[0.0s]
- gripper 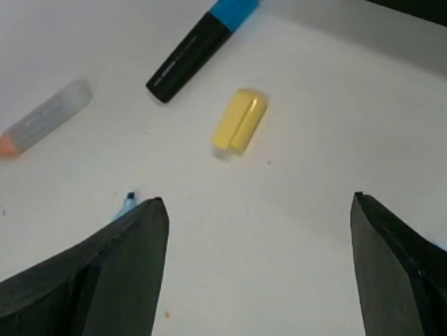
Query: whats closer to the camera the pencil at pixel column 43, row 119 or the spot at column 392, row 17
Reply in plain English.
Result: In the comparison between the pencil at pixel column 43, row 119 and the spot at column 392, row 17, the closer to the camera is the spot at column 392, row 17.
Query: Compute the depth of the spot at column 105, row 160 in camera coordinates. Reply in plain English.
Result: The spot at column 105, row 160 is at a depth of 408mm.
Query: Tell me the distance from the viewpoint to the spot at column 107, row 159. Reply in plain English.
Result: The photo places the spot at column 107, row 159 at a depth of 408mm.
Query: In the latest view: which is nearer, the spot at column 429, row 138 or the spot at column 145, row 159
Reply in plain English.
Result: Weighing the spot at column 429, row 138 against the spot at column 145, row 159 for camera distance, the nearer is the spot at column 429, row 138.
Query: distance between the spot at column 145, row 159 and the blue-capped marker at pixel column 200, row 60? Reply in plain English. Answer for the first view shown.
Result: The vector from the spot at column 145, row 159 to the blue-capped marker at pixel column 200, row 60 has a length of 82mm.
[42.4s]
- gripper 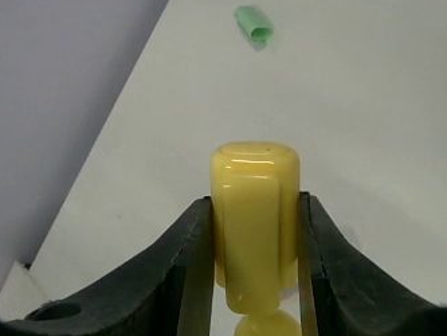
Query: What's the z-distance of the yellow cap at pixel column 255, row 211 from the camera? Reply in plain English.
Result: Relative to the camera, the yellow cap at pixel column 255, row 211 sits at a depth of 140mm.
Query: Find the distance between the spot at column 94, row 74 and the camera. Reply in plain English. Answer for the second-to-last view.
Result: The camera is separated from the spot at column 94, row 74 by 443mm.
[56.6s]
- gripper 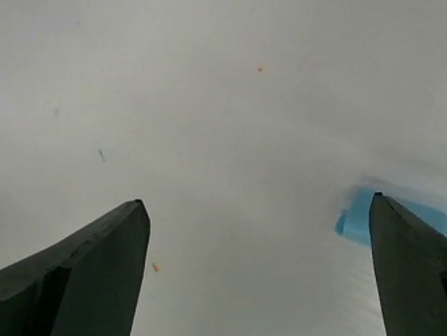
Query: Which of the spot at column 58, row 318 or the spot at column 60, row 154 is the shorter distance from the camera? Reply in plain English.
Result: For the spot at column 58, row 318 versus the spot at column 60, row 154, closer to the camera is the spot at column 58, row 318.
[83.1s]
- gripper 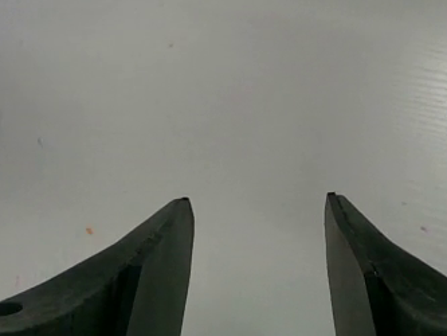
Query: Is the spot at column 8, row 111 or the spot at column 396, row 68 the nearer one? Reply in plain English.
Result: Between the spot at column 8, row 111 and the spot at column 396, row 68, the lens is nearest to the spot at column 396, row 68.
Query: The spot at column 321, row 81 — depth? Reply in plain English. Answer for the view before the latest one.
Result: As far as I can tell, the spot at column 321, row 81 is 229mm from the camera.
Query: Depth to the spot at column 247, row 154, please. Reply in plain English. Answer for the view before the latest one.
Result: Relative to the camera, the spot at column 247, row 154 sits at a depth of 249mm.
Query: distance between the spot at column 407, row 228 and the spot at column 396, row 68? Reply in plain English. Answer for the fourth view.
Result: The estimated distance from the spot at column 396, row 68 to the spot at column 407, row 228 is 82mm.
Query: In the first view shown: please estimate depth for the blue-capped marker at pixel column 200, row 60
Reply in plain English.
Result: As far as I can tell, the blue-capped marker at pixel column 200, row 60 is 388mm from the camera.
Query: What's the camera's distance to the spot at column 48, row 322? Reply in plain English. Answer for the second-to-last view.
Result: The depth at the spot at column 48, row 322 is 89mm.
